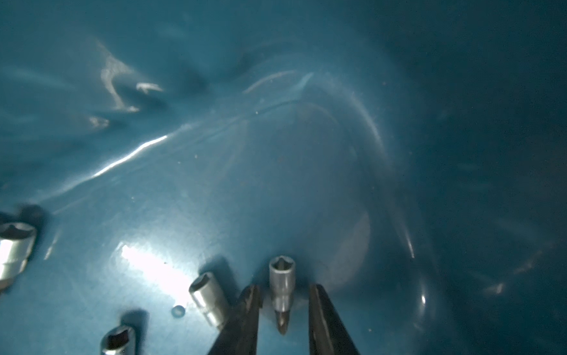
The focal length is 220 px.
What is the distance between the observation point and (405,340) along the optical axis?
0.363 feet

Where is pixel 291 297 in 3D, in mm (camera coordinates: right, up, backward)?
(3, -48, -94)

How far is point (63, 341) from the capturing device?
9.7 cm

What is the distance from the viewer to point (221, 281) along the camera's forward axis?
9.9 cm

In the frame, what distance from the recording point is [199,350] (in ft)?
0.34

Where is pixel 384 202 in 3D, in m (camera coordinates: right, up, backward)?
(0.047, -0.010, -0.100)

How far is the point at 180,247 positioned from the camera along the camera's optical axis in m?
0.09

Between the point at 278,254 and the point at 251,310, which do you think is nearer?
the point at 251,310

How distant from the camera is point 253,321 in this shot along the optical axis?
0.266 feet

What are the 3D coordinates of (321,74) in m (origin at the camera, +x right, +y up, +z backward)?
(0.015, 0.038, -0.085)

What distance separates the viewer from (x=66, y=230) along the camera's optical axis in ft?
0.29

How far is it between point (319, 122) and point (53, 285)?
130 millimetres

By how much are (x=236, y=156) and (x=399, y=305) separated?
105mm

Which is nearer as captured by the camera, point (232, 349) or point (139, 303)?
point (232, 349)

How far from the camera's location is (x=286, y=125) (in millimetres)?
91

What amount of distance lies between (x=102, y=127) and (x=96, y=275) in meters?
0.06

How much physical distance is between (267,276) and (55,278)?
0.292ft

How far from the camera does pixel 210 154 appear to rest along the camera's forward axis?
9.1cm

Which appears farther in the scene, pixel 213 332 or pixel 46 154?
pixel 213 332

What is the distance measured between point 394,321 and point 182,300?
0.340ft

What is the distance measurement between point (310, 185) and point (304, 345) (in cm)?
7.4
